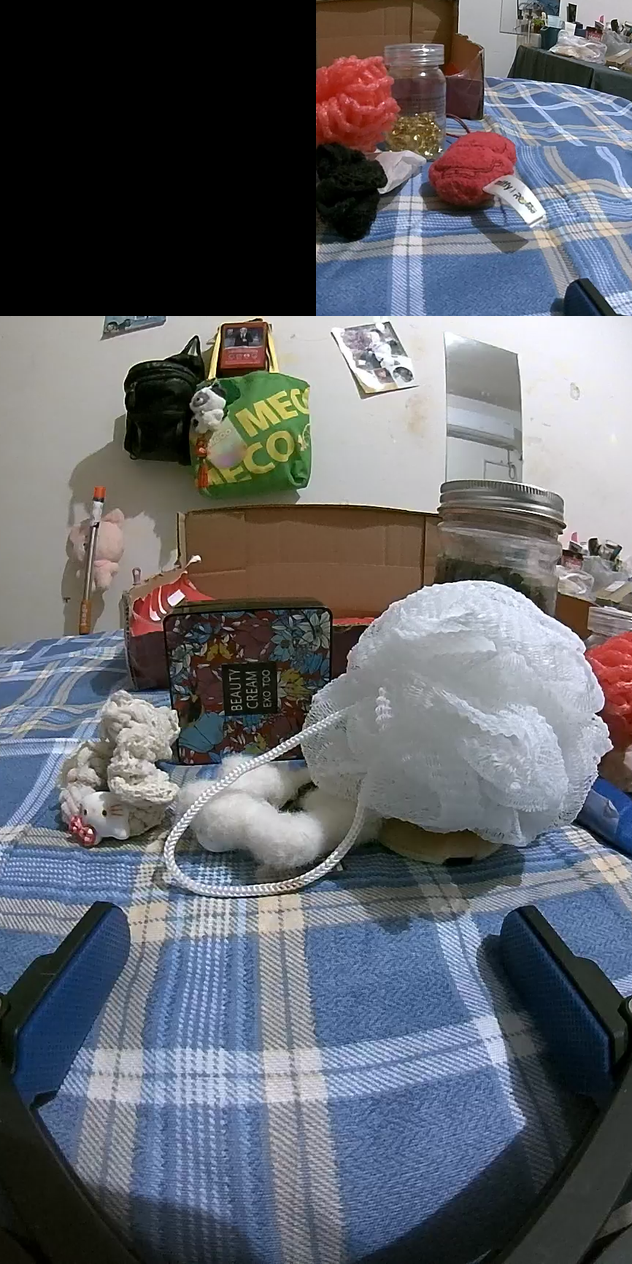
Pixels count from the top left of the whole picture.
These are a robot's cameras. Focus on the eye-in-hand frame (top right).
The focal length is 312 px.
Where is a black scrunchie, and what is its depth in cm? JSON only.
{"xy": [346, 189], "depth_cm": 12.8}
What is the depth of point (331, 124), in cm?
13.5
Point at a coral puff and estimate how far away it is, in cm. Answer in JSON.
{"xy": [341, 104], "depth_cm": 13.3}
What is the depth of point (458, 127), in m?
0.273
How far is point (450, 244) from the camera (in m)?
0.137
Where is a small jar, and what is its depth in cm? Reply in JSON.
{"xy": [416, 99], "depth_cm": 19.7}
